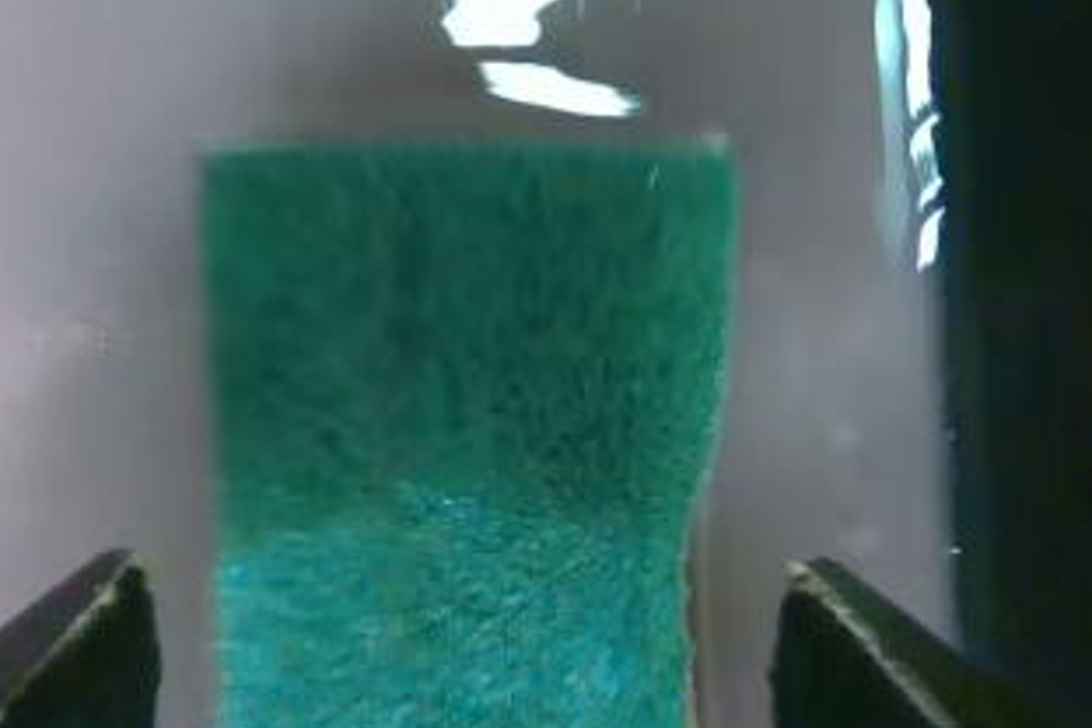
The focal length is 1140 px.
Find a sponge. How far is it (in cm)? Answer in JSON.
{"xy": [467, 292], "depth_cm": 11.5}
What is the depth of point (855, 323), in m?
0.143
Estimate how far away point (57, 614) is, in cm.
8.0
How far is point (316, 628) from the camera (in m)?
0.117
